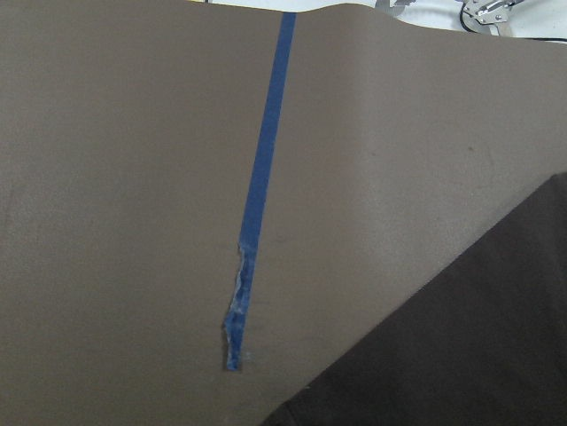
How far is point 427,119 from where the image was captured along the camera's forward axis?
260 mm

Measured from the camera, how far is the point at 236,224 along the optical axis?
214 millimetres

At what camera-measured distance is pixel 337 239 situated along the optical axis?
0.696 feet

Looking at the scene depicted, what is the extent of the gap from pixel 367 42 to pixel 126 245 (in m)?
0.22

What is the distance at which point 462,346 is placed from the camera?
0.611ft

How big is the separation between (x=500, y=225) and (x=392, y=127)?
0.279 feet

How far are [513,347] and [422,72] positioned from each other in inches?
7.30

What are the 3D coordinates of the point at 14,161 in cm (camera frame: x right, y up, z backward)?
(-15.1, 3.0, -23.0)

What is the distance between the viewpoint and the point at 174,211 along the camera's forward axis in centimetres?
21.7

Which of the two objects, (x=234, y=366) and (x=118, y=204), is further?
(x=118, y=204)

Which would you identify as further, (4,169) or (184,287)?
(4,169)

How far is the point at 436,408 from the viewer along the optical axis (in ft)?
0.56

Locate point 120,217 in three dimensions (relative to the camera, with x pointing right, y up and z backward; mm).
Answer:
(-85, -1, -214)

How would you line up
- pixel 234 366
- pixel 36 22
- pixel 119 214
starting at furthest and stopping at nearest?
pixel 36 22, pixel 119 214, pixel 234 366

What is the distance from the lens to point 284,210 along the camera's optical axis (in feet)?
0.72

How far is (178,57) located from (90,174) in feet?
0.35

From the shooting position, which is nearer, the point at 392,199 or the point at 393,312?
the point at 393,312

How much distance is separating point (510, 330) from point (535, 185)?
0.305 feet

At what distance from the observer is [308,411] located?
0.17m

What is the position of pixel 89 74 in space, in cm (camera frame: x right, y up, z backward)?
(-12.7, 9.2, -26.9)

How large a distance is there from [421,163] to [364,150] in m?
0.03

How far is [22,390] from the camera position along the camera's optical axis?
16.9 cm

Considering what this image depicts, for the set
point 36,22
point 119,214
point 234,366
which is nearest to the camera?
point 234,366
